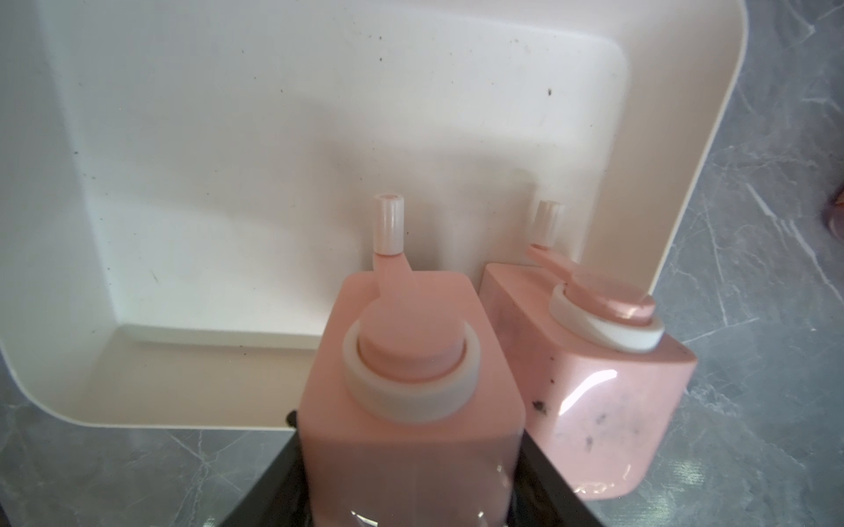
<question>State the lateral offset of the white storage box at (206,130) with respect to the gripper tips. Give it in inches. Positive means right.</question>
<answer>-3.7</answer>
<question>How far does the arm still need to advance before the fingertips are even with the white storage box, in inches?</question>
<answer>3.2</answer>
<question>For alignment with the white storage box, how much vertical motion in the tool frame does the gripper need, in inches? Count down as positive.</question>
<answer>-3.0</answer>
